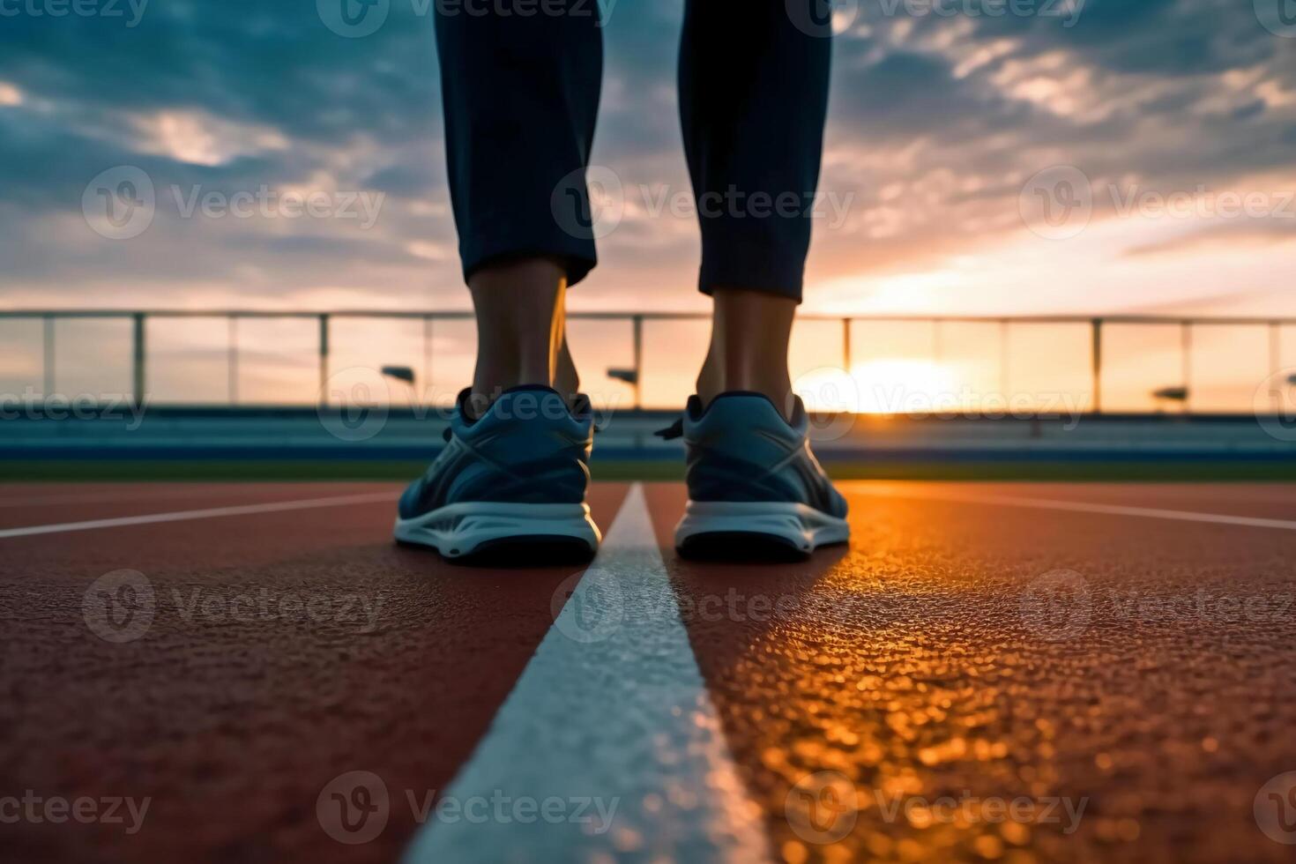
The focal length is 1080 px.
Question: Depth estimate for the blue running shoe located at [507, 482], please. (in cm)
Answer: 58.7

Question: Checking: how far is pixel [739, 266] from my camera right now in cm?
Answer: 63.9

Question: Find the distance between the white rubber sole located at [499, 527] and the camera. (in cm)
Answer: 57.6

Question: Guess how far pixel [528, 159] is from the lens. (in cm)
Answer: 59.0

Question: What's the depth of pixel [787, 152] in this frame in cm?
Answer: 65.4

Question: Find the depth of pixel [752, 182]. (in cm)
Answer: 65.1

